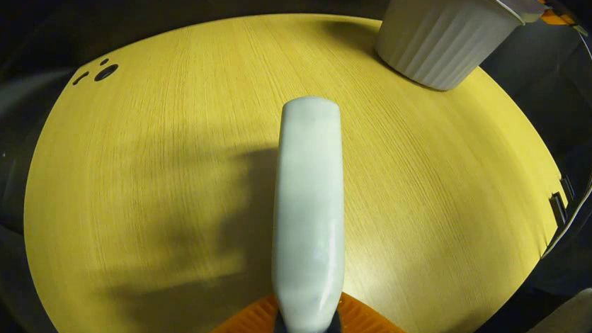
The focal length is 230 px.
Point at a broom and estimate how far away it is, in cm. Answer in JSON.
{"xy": [309, 213], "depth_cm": 10.1}
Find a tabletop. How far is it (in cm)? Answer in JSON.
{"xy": [149, 142], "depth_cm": 17.5}
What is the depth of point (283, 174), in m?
0.109
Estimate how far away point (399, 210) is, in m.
0.184
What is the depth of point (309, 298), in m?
0.091
